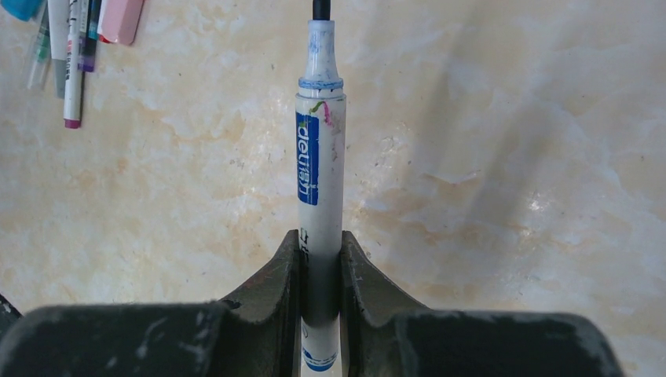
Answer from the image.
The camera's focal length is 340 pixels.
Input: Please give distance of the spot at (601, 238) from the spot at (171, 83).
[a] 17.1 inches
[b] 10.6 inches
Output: b
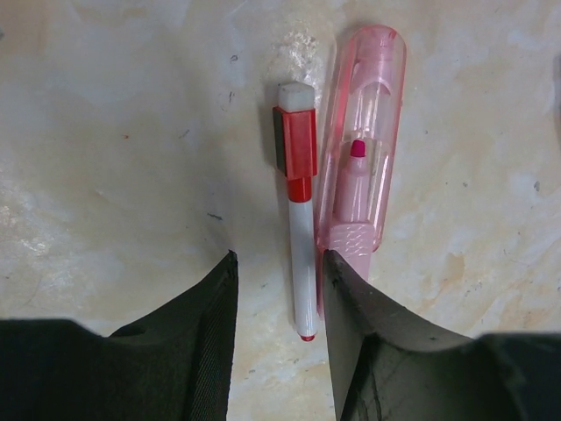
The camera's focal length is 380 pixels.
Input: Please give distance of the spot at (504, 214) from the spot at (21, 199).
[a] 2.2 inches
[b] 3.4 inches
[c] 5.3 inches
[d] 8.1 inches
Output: d
